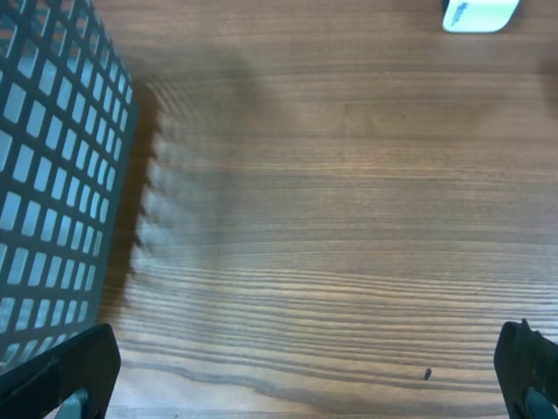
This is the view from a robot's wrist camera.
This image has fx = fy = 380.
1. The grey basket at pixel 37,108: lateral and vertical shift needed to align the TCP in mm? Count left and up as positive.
(+205, +17)
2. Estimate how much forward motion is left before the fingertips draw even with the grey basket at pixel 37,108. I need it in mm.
216
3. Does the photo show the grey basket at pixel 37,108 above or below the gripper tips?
above
